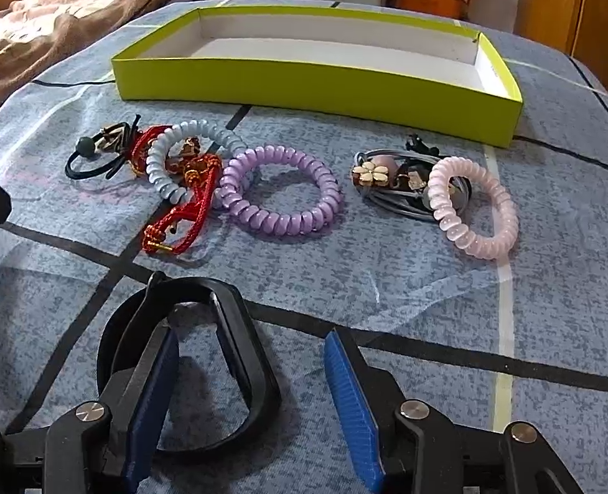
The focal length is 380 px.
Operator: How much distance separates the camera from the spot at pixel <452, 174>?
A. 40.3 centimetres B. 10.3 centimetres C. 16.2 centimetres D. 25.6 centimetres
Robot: C.
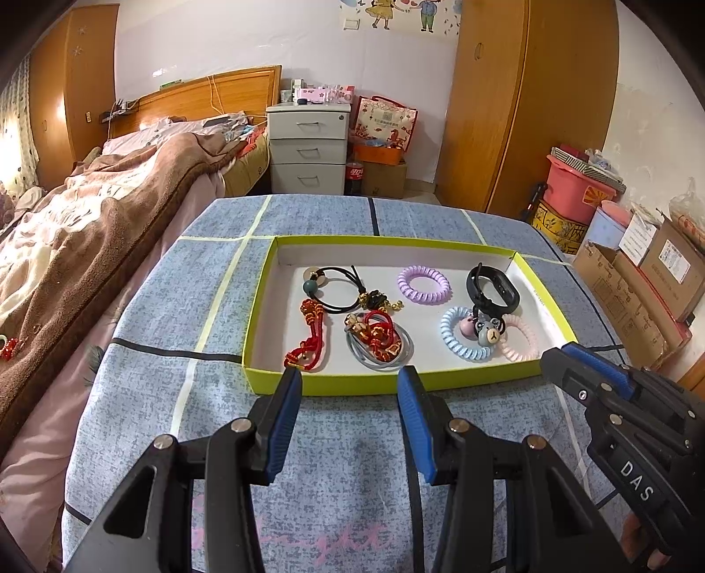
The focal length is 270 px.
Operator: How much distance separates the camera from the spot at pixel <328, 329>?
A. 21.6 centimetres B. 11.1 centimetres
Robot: A.
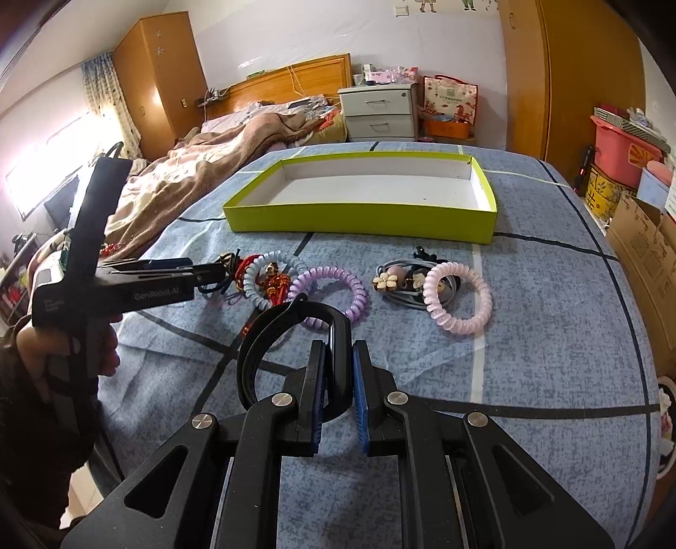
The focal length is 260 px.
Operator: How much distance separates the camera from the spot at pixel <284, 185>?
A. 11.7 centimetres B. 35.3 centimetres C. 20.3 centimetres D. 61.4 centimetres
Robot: B.
